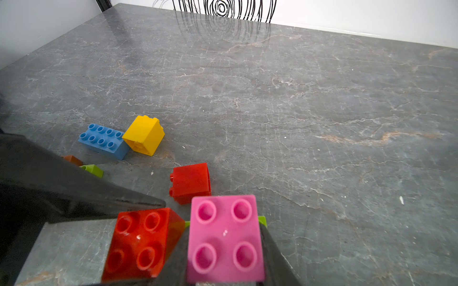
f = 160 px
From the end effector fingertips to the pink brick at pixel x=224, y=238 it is 1.1 inches.
